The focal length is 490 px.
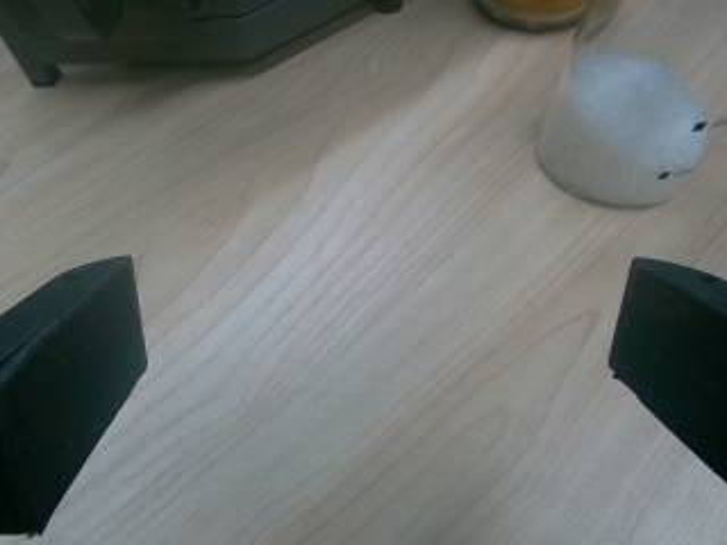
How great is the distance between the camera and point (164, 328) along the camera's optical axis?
0.609ft

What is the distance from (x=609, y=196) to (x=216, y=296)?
17.0cm

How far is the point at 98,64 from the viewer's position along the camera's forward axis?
0.897ft

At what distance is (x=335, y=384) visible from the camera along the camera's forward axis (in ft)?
0.57

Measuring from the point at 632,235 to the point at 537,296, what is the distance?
0.06 metres

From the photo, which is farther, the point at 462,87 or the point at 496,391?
the point at 462,87

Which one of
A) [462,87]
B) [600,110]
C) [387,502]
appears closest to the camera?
[387,502]

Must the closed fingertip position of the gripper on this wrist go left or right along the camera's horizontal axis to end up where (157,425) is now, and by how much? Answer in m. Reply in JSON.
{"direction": "left", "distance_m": 0.074}

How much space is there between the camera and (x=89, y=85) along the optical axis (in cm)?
26.4

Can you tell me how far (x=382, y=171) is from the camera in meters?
0.23

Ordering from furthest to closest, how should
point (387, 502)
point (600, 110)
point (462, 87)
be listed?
1. point (462, 87)
2. point (600, 110)
3. point (387, 502)

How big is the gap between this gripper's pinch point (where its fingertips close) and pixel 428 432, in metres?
0.07

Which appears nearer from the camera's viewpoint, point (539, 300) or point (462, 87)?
point (539, 300)

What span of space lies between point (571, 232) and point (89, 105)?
248 millimetres

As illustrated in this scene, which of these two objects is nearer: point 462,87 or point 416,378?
point 416,378

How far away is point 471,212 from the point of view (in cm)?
21.7

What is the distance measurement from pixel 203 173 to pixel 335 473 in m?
0.15

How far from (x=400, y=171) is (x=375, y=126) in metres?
0.03

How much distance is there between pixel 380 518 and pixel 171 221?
0.482 ft

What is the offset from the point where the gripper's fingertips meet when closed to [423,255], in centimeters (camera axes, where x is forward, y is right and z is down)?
(9.0, 2.1, -1.5)

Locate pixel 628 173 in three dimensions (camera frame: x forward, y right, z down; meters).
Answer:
(0.209, 0.109, -0.041)

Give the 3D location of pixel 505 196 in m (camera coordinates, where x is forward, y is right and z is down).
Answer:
(0.222, 0.063, -0.034)

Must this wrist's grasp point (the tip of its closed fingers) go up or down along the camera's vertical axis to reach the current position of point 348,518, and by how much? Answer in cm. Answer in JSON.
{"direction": "down", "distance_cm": 6.9}

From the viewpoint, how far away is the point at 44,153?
236 millimetres

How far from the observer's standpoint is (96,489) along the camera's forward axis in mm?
155

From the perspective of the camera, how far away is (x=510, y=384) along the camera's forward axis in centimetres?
17.7

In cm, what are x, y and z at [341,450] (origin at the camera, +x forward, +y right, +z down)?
(16.2, -0.7, 5.9)
